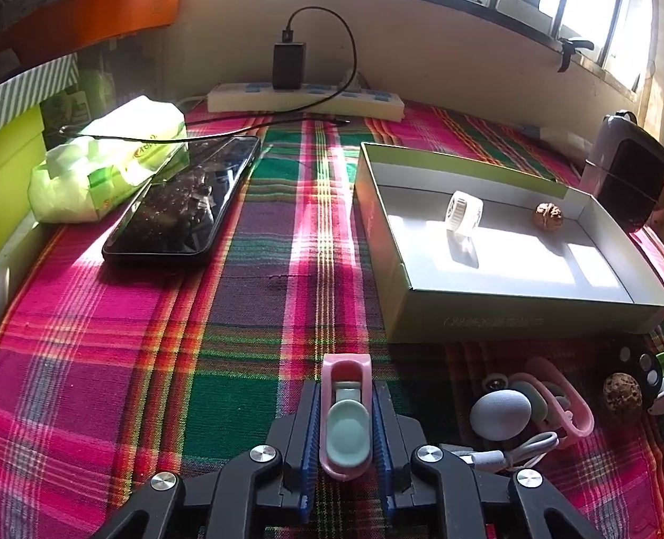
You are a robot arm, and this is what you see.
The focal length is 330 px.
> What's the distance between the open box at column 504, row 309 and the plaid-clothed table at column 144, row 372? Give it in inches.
6 in.
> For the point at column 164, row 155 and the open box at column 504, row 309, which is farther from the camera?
The point at column 164, row 155.
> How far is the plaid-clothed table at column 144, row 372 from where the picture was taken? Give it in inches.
5 in.
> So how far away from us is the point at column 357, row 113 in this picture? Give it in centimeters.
38 cm.
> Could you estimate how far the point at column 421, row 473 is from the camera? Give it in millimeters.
68 mm.
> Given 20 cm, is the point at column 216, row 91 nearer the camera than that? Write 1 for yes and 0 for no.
0
